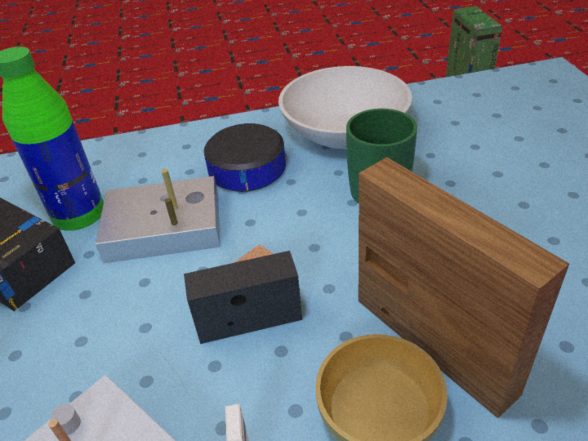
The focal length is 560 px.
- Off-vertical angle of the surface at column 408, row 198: 89°
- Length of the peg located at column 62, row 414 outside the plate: 0.5 inches
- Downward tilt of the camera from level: 41°
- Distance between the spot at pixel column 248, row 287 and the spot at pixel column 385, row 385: 4.7 inches
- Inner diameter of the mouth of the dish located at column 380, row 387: 3.1 inches
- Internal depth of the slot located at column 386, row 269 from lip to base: 0.2 inches
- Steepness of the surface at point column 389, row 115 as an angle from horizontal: 89°
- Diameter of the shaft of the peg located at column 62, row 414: 0.6 inches
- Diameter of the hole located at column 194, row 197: 0.7 inches
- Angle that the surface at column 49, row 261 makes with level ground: 90°
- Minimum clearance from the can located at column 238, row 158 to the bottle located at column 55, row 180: 4.4 inches
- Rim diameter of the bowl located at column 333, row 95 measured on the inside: 5.4 inches
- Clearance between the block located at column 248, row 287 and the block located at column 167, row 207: 3.1 inches
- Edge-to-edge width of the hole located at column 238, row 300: 0.5 inches
